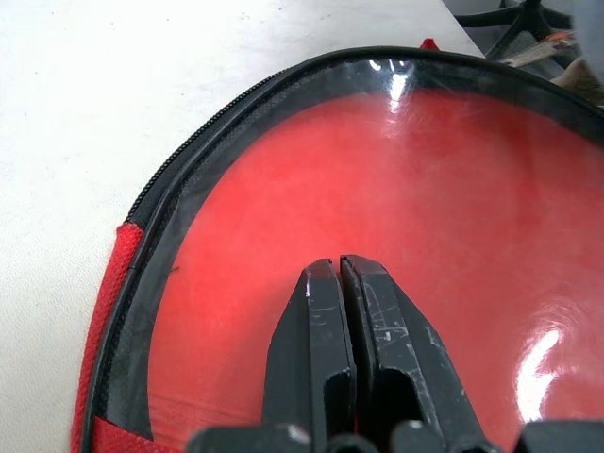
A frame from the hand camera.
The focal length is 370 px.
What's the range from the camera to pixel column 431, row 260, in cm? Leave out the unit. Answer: 11.6
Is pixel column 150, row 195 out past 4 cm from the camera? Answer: yes
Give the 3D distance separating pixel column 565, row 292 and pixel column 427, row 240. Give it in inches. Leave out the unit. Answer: 1.8
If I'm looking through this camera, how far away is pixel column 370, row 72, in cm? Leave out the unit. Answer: 14.5
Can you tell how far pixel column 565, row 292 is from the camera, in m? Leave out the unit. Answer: 0.116
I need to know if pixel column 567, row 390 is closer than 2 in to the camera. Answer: no
